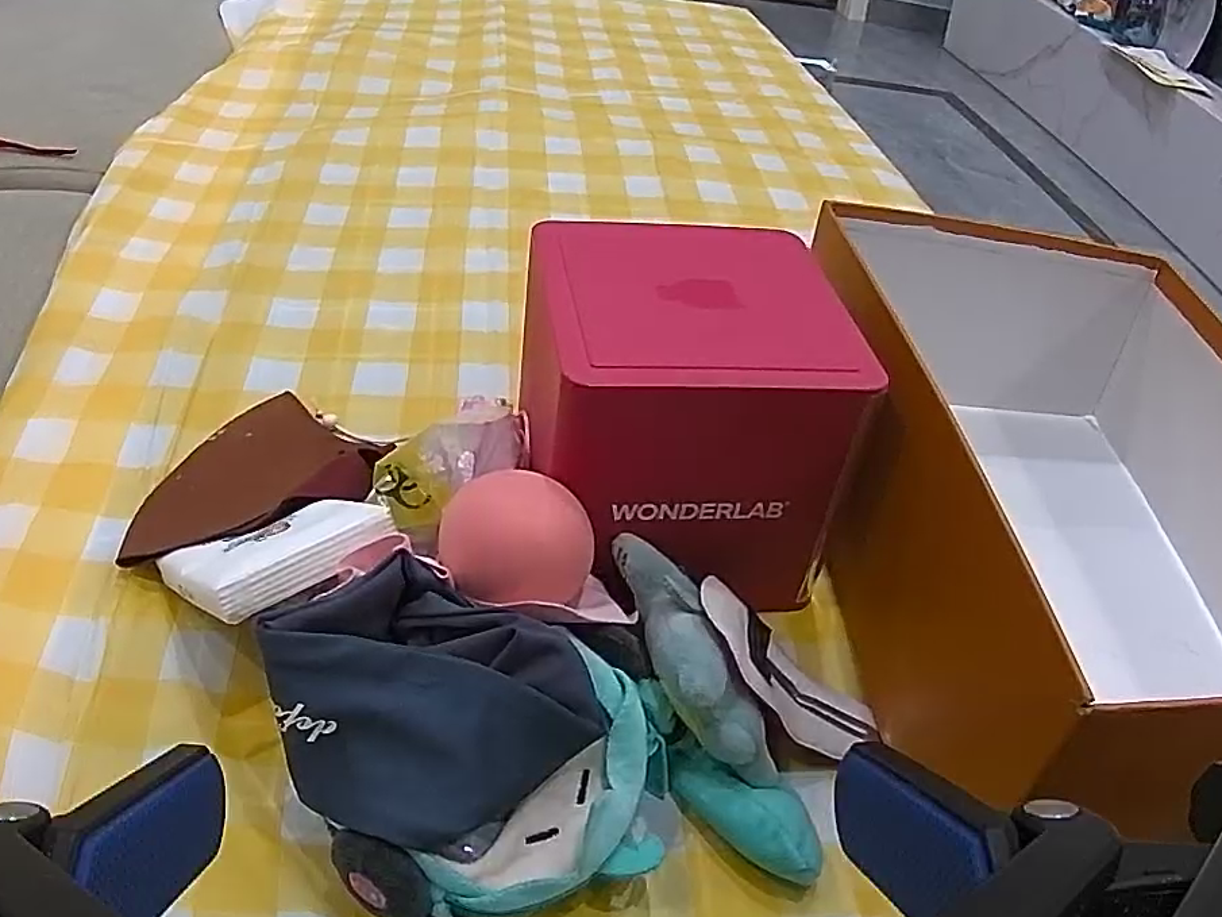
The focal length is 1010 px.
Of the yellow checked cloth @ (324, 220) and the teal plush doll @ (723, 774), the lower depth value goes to the teal plush doll.
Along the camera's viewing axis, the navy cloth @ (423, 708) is 28.8 cm out.
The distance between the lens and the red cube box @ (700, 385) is 32.0 cm.
